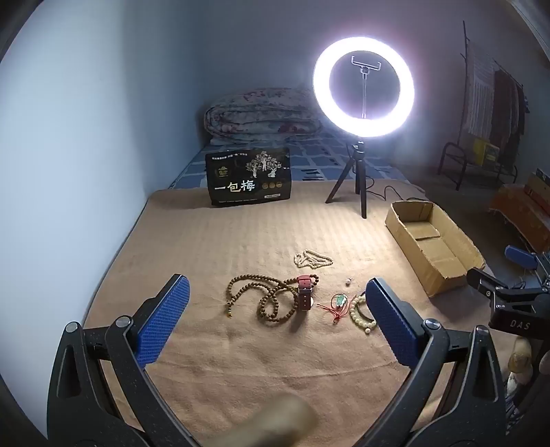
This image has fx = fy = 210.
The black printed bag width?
0.153 metres
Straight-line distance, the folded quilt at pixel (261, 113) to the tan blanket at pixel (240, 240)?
0.920 metres
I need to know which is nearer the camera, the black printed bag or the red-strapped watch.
the red-strapped watch
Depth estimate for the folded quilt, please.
1.127 metres
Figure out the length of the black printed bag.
0.237 metres
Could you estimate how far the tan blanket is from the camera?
0.479 metres
